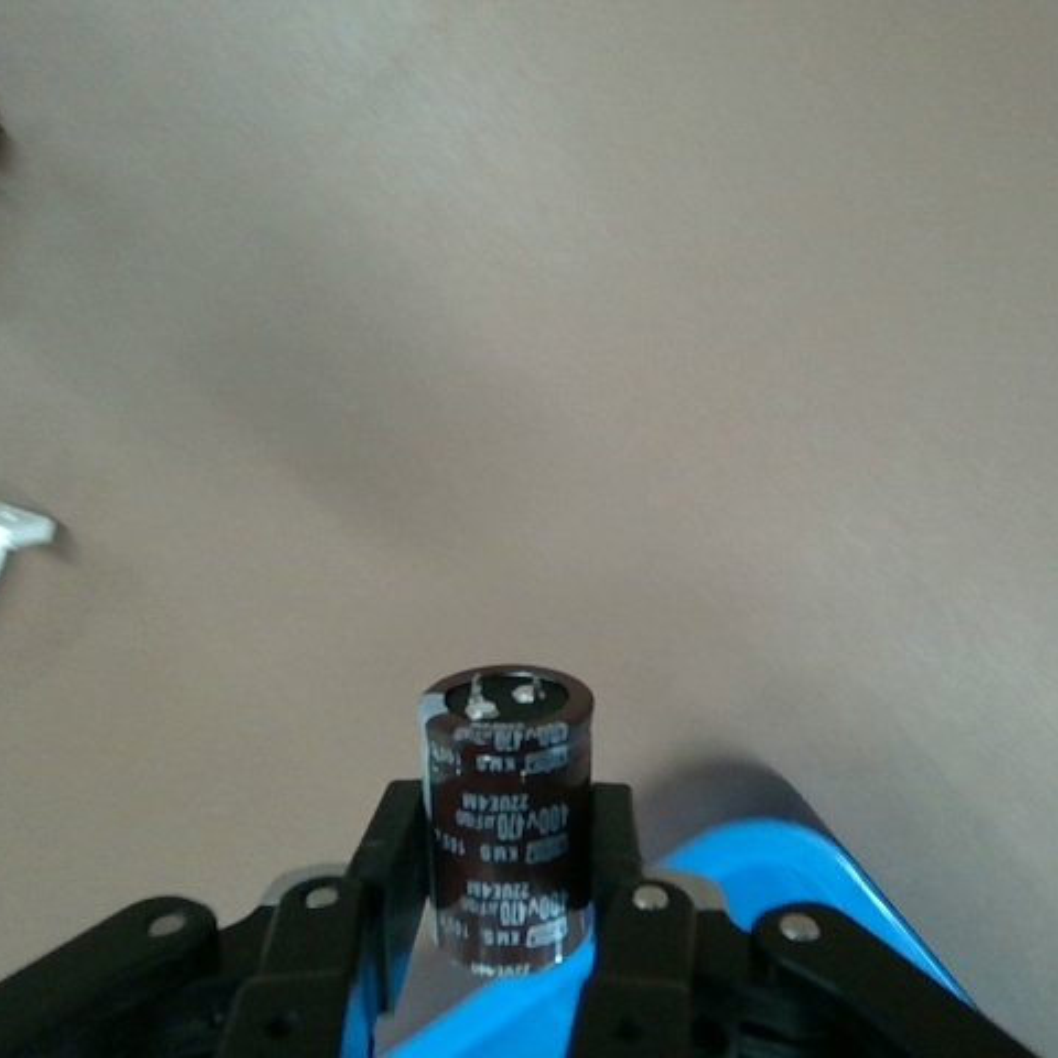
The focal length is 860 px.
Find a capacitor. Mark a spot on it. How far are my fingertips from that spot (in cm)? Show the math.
Where the fingertips would meet: pixel (506, 861), depth ~ 16.4 cm
Capacitor: pixel (505, 816), depth ~ 14.2 cm
Ahead = object depth - fingertip depth = 14.2 - 16.4 = -2.2 cm
Right of the fingertips ~ 0.1 cm
Down from the fingertips ~ -1.6 cm
Distance = sqrt(ahead**2 + right**2 + down**2) = sqrt((-2.2)**2 + 0.1**2 + (-1.6)**2) = 2.7 cm
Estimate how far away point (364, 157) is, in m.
0.290
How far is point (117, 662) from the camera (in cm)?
32.9
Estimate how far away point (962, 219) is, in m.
0.275
